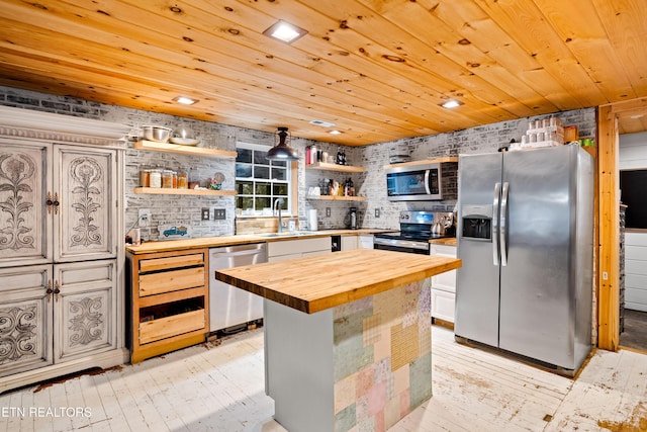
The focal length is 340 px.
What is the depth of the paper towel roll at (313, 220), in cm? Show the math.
Endpoints: (312, 209), (313, 230)
Real size ~ 33.9 cm
Size in pixels = sqrt((313 - 312)**2 + (230 - 209)**2) = 21 px
Distance from the camera = focal length * real size / size in pixels = 340 * 33.9 / 21 = 548.9 cm
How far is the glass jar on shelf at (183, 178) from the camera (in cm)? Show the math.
Endpoints: (182, 168), (182, 188)
Real size ~ 23.3 cm
Size in pixels = 188 - 168 = 20 px
Distance from the camera = focal length * real size / size in pixels = 340 * 23.3 / 20 = 396.1 cm
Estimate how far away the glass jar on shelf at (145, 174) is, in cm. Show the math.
Endpoints: (145, 164), (143, 187)
Real size ~ 24.3 cm
Size in pixels = sqrt((145 - 143)**2 + (187 - 164)**2) = 23 px
Distance from the camera = focal length * real size / size in pixels = 340 * 24.3 / 23 = 359.2 cm
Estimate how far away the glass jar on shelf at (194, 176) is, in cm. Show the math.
Endpoints: (193, 167), (193, 188)
Real size ~ 26.3 cm
Size in pixels = 188 - 167 = 21 px
Distance from the camera = focal length * real size / size in pixels = 340 * 26.3 / 21 = 425.8 cm
